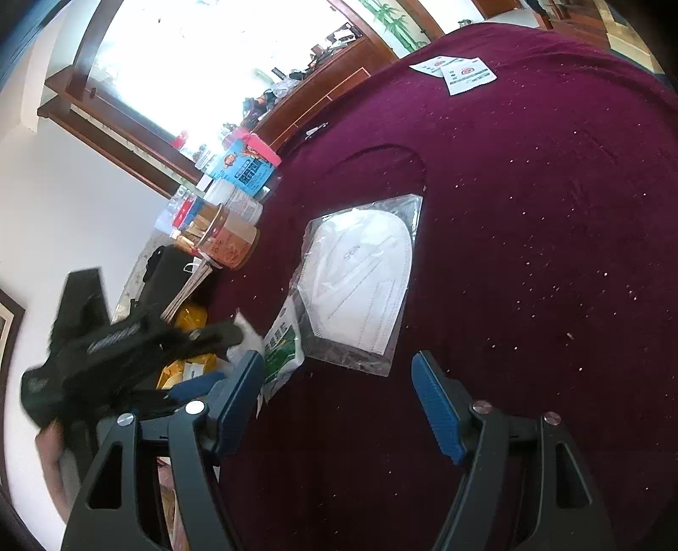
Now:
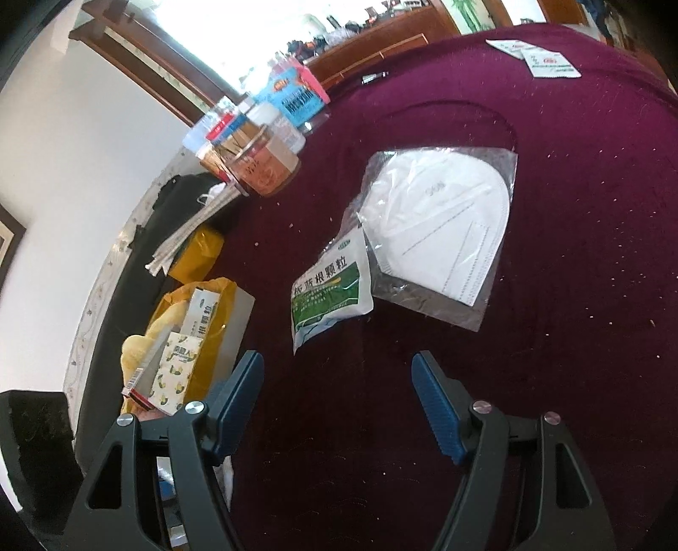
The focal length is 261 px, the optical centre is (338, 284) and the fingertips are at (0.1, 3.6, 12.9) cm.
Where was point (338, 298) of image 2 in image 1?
[284, 357]
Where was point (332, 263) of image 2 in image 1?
[278, 329]
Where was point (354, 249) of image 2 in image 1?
[289, 315]
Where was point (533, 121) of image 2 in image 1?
[445, 150]
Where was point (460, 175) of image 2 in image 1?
[372, 233]
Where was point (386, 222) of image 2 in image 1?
[315, 290]
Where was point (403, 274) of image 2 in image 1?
[329, 335]
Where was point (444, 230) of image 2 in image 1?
[358, 291]
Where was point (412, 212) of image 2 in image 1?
[334, 278]
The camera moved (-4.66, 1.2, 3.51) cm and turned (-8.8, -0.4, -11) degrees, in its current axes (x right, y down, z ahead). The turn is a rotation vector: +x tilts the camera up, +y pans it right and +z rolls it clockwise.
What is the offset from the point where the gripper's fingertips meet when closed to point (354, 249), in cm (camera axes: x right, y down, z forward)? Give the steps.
In image 1: (289, 315)
Lens distortion: small
Corrected for the turn = (289, 315) rotated by (8.8, 0.4, 11) degrees = (290, 265)
Disparity in x = 290 - 354 = -64 px
Pixels from centre = 290 - 338 = -48 px
Depth = (focal length × move right - pixels from centre × move ahead) / disparity = (261 × (-4.66) - (-48) × 3.51) / (-64) = (-1216.26 - (-168.48)) / (-64) = -1047.78 / (-64) = 16.4 cm
Right of the camera = (x - centre x) × depth / focal length = (354 - 338) × 16.4 / 261 = 1.0 cm
Down from the camera = (y - centre y) × depth / focal length = (249 - 284) × 16.4 / 261 = -2.2 cm
Offset = (right, down, depth) - fingertips = (1.0, -2.2, 16.4) - (0.1, 3.6, 12.9) = (0.9, -5.8, 3.5) cm
Would closing now pinch that exact spot? no
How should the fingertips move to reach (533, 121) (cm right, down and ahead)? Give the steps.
In image 1: (445, 150)
Lens distortion: too large to triangulate
Depth by eye ≈ 14.2 cm
Right of the camera ≈ 16.7 cm
Down from the camera ≈ -14.0 cm
Offset = (right, down, depth) - fingertips = (16.7, -14.0, 14.2) - (0.1, 3.6, 12.9) = (16.6, -17.6, 1.3) cm
Would closing now pinch that exact spot? no
